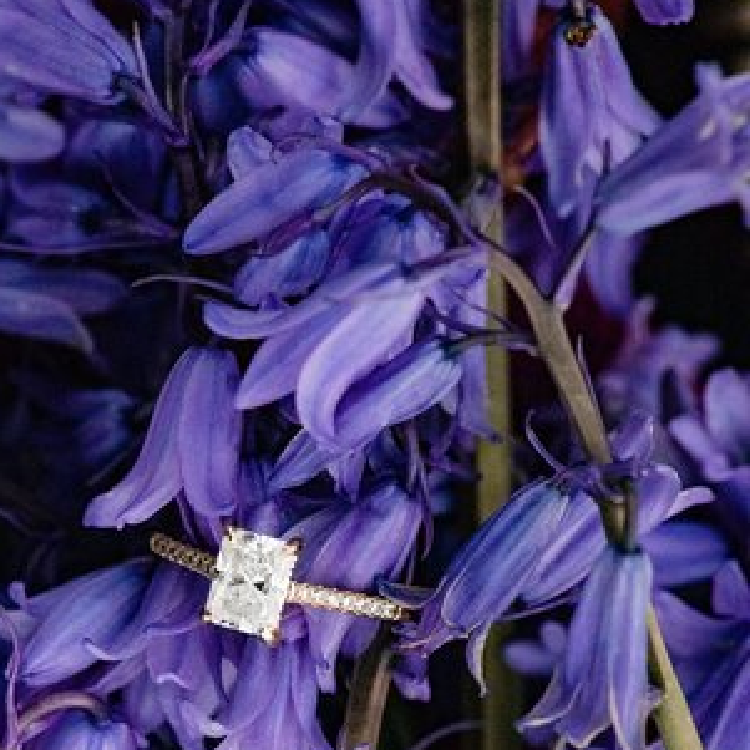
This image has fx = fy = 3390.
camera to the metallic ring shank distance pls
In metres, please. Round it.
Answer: 0.26 m
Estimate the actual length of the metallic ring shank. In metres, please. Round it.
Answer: 0.02 m
